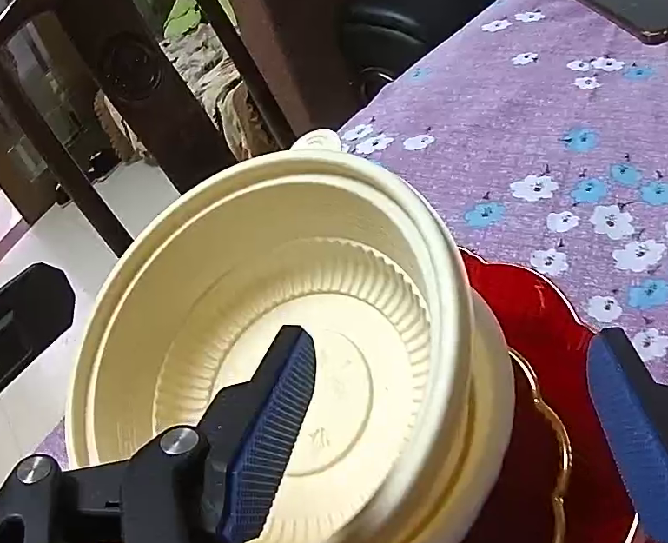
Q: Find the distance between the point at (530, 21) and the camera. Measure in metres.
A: around 0.433 m
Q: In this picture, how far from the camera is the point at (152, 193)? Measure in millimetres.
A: around 2304 mm
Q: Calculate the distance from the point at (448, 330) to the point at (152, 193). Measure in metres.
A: around 2.369 m
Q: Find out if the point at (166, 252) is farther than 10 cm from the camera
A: yes
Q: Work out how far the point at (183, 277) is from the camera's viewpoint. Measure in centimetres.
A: around 21.0 cm
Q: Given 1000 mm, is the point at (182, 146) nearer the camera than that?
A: yes
